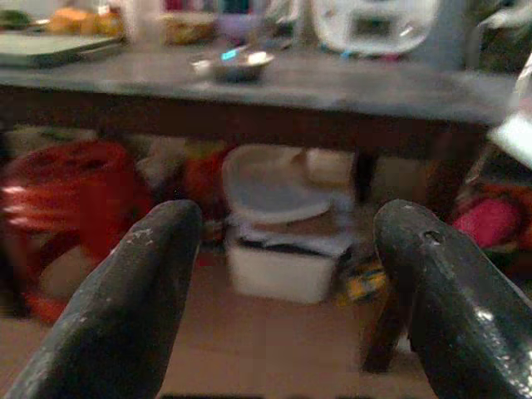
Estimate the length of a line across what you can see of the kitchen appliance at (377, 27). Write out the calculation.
True size ~ 25.6 cm
Endpoints: (314, 27), (431, 27)
Apparent size = 431 - 314 = 117 px
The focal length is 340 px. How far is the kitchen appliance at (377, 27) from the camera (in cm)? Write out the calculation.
Depth = focal length * true size / apparent size = 340 * 25.6 / 117 = 74.4 cm
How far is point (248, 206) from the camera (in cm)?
92.6
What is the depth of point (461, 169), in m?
0.496
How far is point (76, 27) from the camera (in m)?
0.815
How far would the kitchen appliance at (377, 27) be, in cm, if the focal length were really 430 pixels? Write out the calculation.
Depth = focal length * true size / apparent size = 430 * 25.6 / 117 = 94.1 cm
